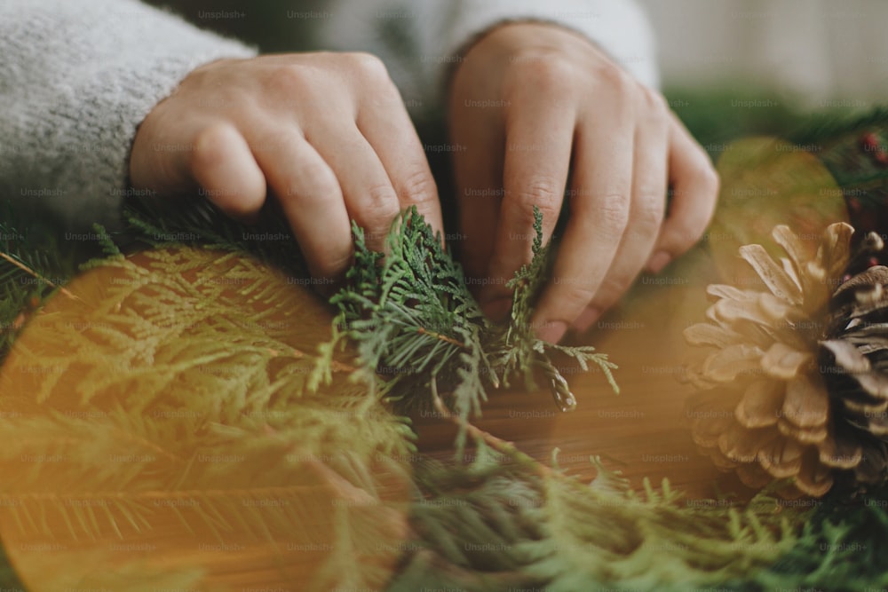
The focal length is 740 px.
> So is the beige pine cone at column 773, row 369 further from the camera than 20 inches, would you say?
No
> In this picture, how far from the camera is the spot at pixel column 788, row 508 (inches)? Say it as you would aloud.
Nine inches
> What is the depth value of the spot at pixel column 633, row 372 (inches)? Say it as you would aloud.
Twelve inches
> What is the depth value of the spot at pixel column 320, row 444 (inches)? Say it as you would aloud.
Eight inches
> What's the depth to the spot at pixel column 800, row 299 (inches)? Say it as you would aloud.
Ten inches
